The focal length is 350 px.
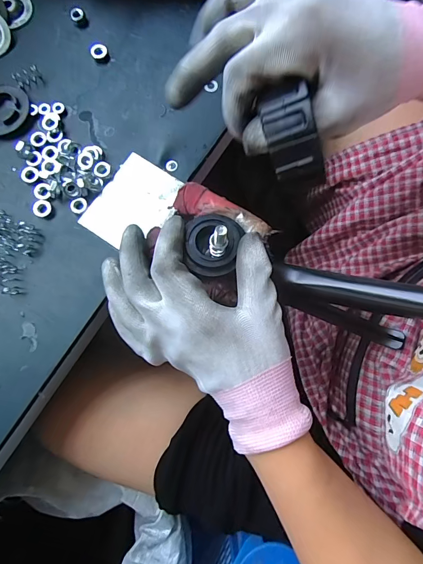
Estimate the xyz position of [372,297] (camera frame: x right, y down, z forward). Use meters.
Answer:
(0.099, 0.009, 0.215)

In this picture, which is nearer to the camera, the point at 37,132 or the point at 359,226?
the point at 37,132

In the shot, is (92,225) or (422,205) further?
(422,205)

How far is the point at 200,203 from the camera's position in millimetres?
252

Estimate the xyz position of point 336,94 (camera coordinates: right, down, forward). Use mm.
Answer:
(68, -102, 189)

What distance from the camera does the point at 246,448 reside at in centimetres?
22.4

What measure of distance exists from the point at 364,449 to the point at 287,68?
30.7 centimetres

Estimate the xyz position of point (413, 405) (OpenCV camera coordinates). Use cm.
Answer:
(12.9, 7.9, 22.3)

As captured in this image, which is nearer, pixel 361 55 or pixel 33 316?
pixel 361 55

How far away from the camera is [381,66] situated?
181mm

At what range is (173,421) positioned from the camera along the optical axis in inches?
12.31

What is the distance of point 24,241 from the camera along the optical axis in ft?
0.903

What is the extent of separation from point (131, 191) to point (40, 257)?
0.291 ft

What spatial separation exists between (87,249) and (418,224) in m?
0.322

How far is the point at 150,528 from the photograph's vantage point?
351mm

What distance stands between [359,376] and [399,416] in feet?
0.275

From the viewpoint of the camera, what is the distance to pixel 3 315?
266 mm

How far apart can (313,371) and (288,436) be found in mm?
172

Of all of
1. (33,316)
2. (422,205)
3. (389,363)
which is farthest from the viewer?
(422,205)

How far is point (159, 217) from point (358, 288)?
0.155m

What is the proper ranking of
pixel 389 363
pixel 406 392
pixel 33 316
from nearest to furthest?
pixel 406 392
pixel 33 316
pixel 389 363

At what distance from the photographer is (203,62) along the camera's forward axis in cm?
19.5

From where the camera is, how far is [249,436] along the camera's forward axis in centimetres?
22.1
